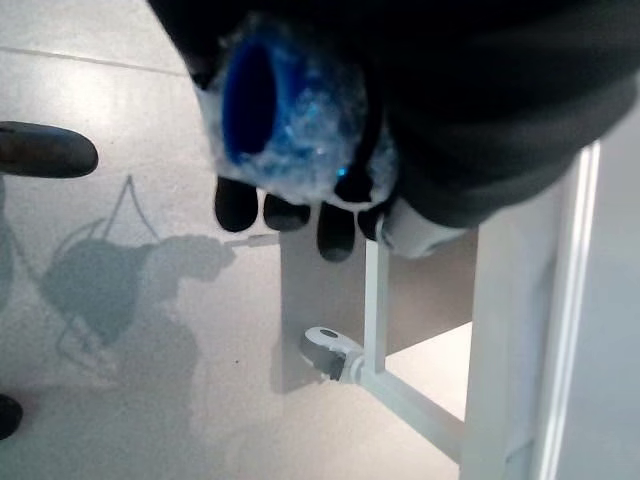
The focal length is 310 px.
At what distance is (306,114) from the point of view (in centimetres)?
7.7

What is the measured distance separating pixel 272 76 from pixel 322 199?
0.111ft

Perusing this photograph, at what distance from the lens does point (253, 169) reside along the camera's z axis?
84 mm

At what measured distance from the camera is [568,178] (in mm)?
216

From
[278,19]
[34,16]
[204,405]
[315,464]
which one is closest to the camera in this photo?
[278,19]

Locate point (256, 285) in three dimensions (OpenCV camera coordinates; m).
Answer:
(-0.140, 0.056, 0.635)

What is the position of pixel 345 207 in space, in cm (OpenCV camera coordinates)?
(0.6, -1.6, 10.0)

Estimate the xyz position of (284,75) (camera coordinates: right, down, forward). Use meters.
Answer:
(-0.010, -0.043, 0.075)

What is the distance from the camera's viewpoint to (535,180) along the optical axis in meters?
0.07

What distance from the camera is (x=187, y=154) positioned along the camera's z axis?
0.53 metres

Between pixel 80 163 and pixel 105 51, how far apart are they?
0.560 feet

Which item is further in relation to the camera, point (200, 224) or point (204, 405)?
point (204, 405)

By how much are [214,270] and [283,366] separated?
0.893 ft

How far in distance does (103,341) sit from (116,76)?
1.344 ft

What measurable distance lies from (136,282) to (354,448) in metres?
0.71

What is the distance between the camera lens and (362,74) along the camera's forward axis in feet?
0.27

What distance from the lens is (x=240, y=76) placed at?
7.7cm

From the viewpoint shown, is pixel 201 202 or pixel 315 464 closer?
pixel 201 202

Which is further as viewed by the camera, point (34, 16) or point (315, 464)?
point (315, 464)

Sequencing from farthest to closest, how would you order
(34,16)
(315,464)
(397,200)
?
(315,464) > (34,16) > (397,200)

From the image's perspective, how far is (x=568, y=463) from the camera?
0.795 ft

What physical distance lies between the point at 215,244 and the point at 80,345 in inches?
10.05

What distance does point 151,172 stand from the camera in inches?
19.96
